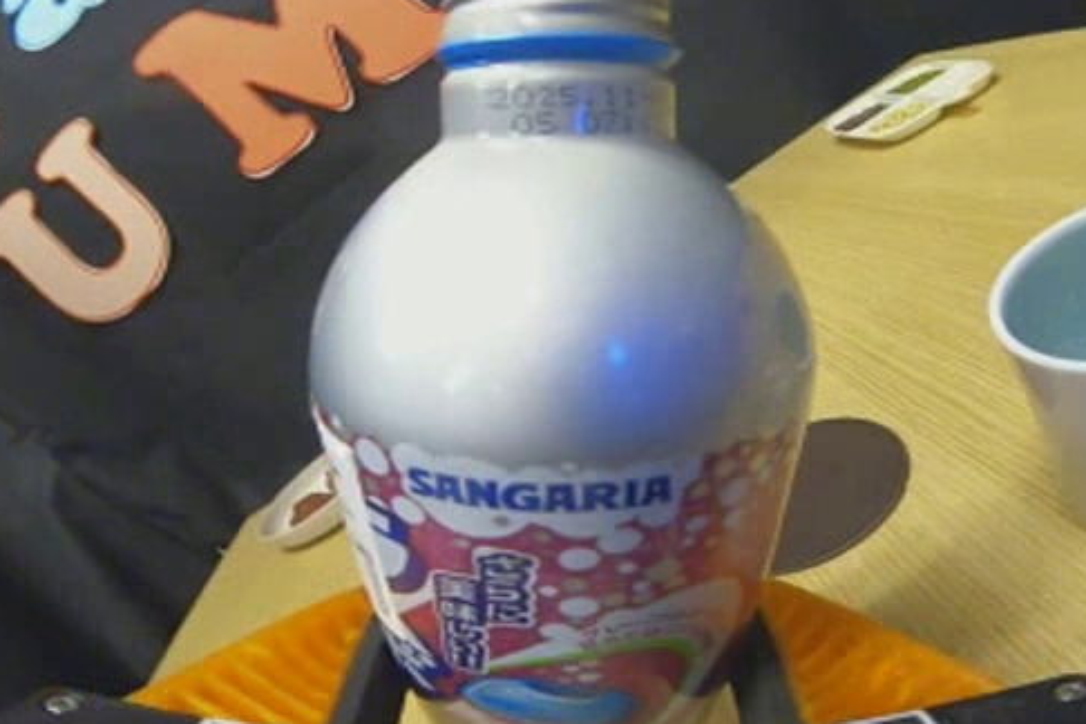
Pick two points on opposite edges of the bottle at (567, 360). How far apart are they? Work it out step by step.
Real size ≈ 6.1 cm
Edges: (321, 434), (798, 291)
Size in the image = sqrt((798 - 321)^2 + (434 - 291)^2) = 498 px
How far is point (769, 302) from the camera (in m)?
0.08
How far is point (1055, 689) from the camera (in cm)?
6.9
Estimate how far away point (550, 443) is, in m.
0.07
